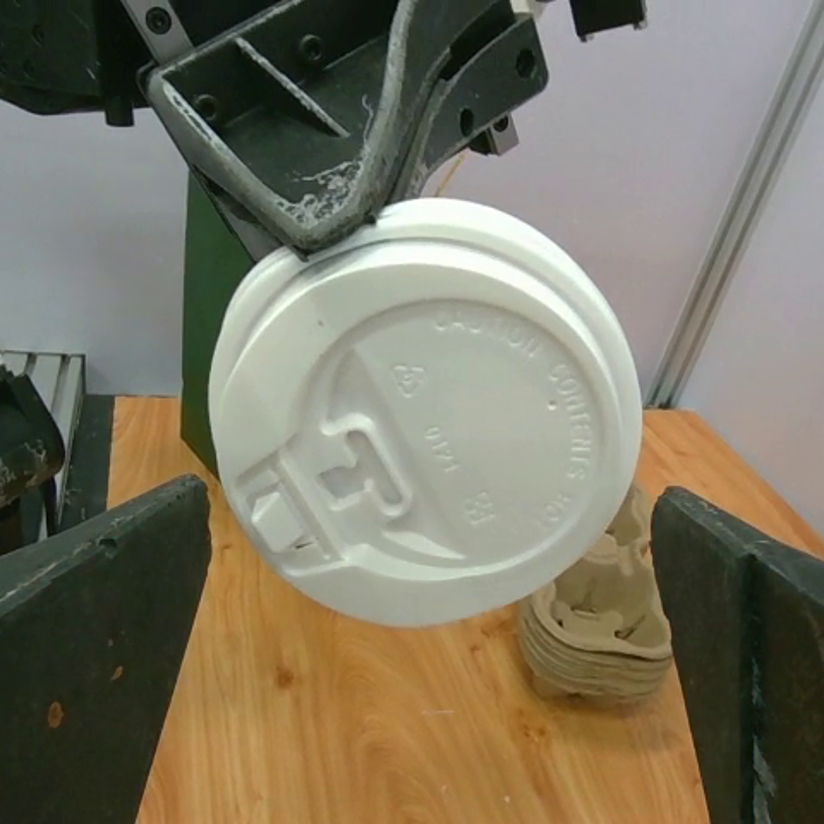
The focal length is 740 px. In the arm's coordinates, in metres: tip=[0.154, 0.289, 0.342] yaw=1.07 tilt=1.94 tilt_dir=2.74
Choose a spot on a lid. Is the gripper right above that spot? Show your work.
Lid: at (426, 412)
Going straight down, the gripper lands at: (430, 496)
Gap right in the picture ≈ -0.005 m
Gap up in the picture ≈ -0.003 m
Picture right, in the arm's axes = (cos(yaw), sin(yaw)) = (cos(1.07), sin(1.07)) = (0.480, 0.877)
Picture up, in the arm's axes = (-sin(yaw), cos(yaw)) = (-0.877, 0.480)
Move = gap right × picture right + gap up × picture up = -0.005 × (0.480, 0.877) + (-0.003) × (-0.877, 0.480) = (0.000, -0.006) m
New position = tip + move = (0.154, 0.289) + (0.000, -0.006) = (0.154, 0.283) m
Distance to move = √(0.000² + (-0.006)²) = 0.006 m
Lined up (within 0.02 m)? 0.006 < 0.02, so yes
